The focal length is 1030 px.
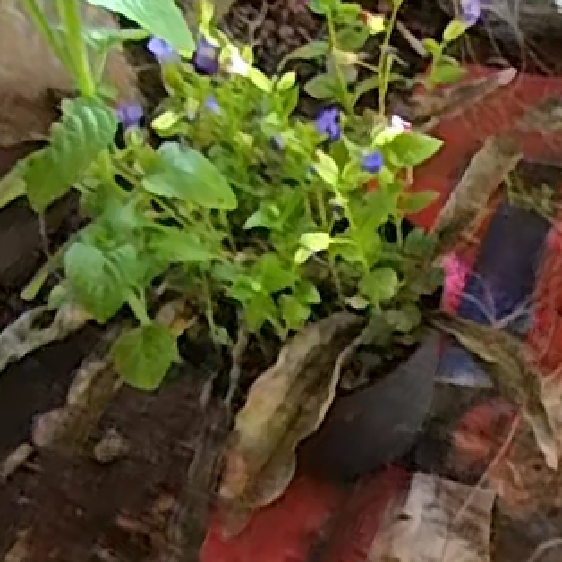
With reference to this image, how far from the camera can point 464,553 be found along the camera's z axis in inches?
23.37

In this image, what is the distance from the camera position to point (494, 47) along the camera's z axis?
2.956 feet

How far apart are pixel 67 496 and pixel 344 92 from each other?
0.322 m

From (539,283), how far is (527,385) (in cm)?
21.8

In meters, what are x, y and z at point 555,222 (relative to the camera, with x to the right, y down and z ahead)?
(0.191, -0.040, 0.703)

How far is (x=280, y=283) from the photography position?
48.5cm

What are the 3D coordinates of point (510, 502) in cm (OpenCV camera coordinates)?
(13.5, 12.9, 60.7)

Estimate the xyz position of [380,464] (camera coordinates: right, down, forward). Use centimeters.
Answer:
(6.1, 11.2, 64.2)

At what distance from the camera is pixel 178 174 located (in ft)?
1.583

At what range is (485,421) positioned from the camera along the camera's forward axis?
63.9cm

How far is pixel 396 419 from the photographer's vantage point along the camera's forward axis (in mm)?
655

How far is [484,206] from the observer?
0.585 metres

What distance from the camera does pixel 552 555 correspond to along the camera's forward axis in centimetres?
57.1

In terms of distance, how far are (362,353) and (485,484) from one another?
14.6 cm

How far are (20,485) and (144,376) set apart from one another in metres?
0.263

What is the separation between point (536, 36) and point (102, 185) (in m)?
0.528

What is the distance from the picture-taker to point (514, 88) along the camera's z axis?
84.7cm
